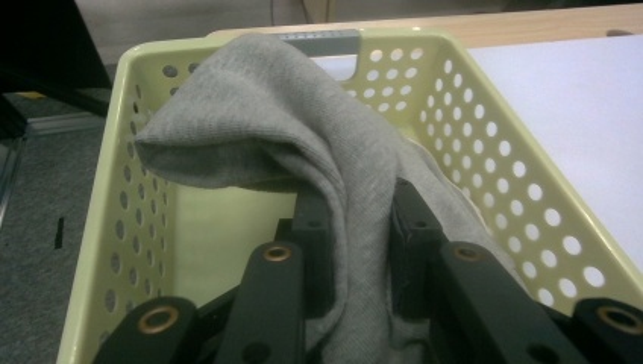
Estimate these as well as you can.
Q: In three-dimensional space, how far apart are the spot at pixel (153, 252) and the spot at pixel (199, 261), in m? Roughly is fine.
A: 0.04 m
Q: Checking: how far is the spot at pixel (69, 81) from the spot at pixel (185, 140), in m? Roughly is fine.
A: 1.20 m
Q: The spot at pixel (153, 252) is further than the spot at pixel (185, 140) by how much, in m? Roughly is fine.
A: 0.08 m
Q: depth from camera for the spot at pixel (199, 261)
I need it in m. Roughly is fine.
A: 0.20 m
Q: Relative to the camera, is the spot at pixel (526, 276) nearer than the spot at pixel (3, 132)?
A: yep
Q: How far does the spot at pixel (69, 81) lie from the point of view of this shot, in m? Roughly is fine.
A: 0.99 m
